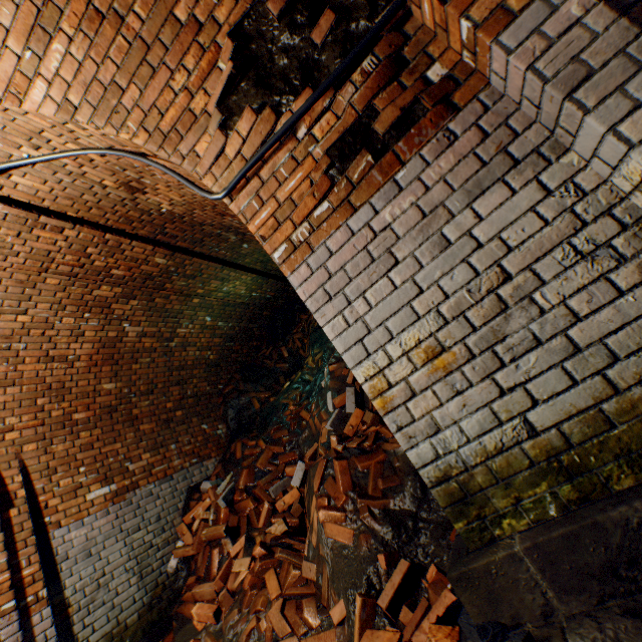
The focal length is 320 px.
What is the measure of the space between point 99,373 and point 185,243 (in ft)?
7.92

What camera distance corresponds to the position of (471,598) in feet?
4.16

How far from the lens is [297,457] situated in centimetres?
459

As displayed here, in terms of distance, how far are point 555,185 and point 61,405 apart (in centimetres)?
582

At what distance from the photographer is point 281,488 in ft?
14.2

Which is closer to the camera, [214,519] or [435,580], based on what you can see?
[435,580]

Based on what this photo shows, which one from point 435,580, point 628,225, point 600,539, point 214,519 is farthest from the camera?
point 214,519

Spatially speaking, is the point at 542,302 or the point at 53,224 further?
the point at 53,224

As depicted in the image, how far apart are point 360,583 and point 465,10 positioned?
330 centimetres

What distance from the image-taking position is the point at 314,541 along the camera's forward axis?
2.86m

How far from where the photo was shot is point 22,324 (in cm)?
401

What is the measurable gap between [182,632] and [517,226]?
4.58 meters

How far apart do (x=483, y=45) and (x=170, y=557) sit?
6238mm

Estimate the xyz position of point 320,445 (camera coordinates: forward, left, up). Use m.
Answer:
(3.92, 0.01, -1.53)

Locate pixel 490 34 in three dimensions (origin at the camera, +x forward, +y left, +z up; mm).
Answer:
(1219, -642, 1087)

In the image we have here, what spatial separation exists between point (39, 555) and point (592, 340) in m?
5.37

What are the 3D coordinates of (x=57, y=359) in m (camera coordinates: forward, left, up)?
(4.43, 3.64, -0.53)

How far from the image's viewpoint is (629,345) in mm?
1163

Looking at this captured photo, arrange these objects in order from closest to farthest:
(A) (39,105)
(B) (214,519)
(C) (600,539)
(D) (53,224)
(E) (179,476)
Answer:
(C) (600,539), (A) (39,105), (D) (53,224), (B) (214,519), (E) (179,476)

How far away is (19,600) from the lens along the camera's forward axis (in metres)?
3.25

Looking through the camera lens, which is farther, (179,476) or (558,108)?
(179,476)

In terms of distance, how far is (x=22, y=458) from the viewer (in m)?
3.99

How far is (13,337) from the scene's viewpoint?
3977 mm
